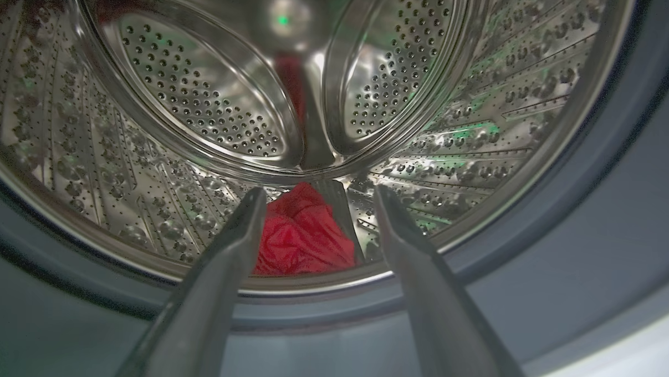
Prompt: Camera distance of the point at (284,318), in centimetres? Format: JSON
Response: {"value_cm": 19.5}

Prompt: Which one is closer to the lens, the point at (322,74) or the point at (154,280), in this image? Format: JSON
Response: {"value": "point at (154,280)"}

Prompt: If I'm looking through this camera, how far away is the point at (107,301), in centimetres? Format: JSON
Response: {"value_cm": 14.3}

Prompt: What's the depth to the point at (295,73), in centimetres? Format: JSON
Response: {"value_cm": 38.7}

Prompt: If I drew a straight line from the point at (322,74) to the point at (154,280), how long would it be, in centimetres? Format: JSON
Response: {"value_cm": 33.5}

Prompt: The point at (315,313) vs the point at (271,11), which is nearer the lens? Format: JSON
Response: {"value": "point at (315,313)"}

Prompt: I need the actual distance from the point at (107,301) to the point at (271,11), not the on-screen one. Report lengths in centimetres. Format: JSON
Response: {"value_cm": 34.9}

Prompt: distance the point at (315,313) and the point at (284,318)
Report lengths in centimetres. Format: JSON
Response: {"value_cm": 2.2}

